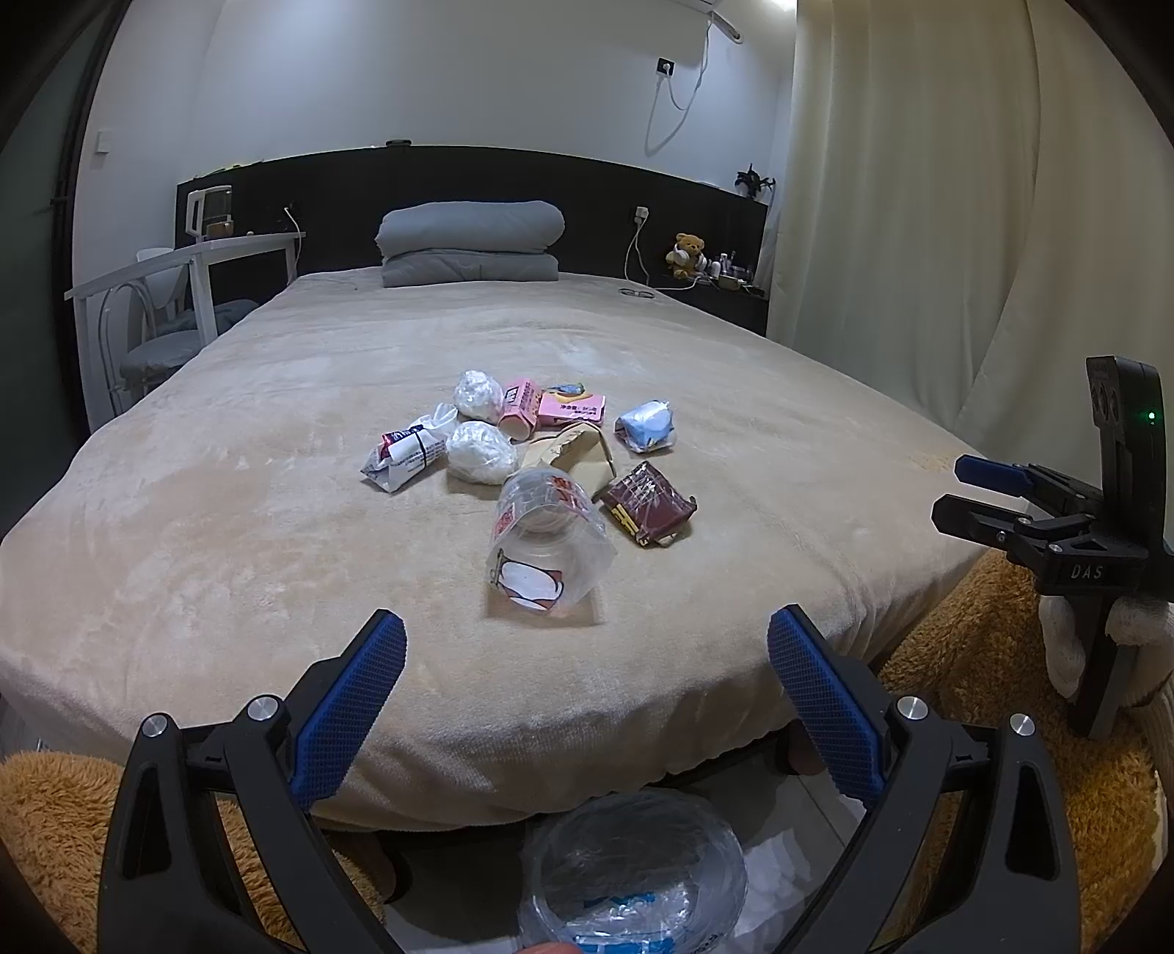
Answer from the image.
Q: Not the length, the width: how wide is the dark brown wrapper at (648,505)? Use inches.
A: 2.4 inches.
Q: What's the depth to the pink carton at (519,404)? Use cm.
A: 41.7 centimeters.
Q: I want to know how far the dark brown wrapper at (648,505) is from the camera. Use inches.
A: 13.5 inches.
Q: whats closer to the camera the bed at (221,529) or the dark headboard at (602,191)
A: The bed.
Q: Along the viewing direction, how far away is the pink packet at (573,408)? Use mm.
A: 438 millimeters.
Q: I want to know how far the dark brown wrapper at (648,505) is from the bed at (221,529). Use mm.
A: 333 millimeters.
